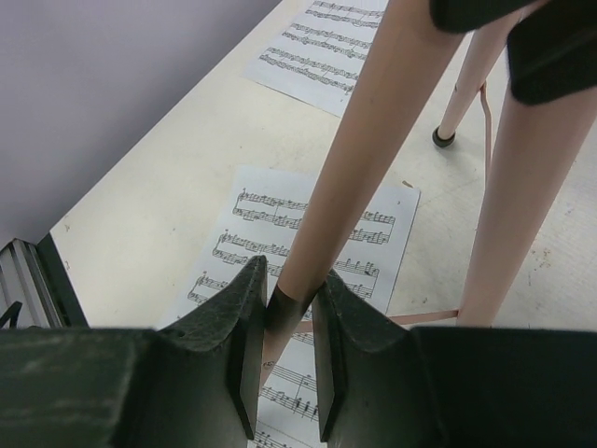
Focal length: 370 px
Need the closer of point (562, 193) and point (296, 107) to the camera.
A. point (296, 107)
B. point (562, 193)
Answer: B. point (562, 193)
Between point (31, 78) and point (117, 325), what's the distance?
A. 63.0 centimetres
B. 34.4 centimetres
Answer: B. 34.4 centimetres
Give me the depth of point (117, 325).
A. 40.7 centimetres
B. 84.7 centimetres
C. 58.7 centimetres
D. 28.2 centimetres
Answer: A. 40.7 centimetres
